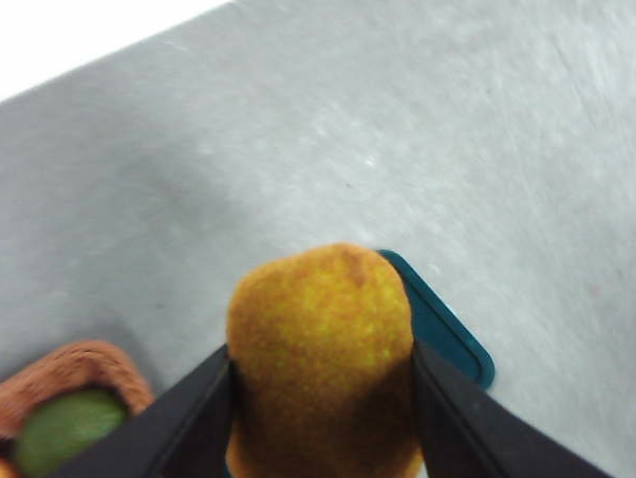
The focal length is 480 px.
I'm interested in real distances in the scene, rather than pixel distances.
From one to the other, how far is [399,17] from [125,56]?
0.344 m

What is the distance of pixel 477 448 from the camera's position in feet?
0.255

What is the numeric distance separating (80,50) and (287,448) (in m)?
0.556

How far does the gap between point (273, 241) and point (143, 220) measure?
129 millimetres

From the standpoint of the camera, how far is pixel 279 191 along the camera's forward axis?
19.95 inches

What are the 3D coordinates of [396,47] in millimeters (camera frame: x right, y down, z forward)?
(99, -242, 606)

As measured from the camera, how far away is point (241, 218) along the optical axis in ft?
1.606

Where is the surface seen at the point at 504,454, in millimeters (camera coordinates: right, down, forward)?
(29, 33, 73)

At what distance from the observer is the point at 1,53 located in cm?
47.5

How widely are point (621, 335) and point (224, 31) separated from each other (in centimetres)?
55.3

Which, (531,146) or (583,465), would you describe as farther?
(531,146)

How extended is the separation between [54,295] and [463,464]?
1.451ft

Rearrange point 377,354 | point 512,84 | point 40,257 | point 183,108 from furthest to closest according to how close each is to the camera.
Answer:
point 512,84 → point 183,108 → point 40,257 → point 377,354

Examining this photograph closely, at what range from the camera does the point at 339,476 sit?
0.338ft

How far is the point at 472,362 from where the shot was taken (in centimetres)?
44.6

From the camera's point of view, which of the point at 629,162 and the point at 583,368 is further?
the point at 629,162

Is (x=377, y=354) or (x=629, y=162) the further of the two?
(x=629, y=162)

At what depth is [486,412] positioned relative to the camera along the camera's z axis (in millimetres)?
85

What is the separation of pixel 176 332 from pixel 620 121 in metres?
0.575

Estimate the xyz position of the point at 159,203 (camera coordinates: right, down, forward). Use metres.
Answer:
(-0.160, -0.036, 0.487)

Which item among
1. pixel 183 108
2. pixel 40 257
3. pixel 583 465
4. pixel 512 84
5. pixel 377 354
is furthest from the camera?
pixel 512 84

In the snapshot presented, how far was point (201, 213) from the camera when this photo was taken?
0.487m

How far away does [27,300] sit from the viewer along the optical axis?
43.5 centimetres
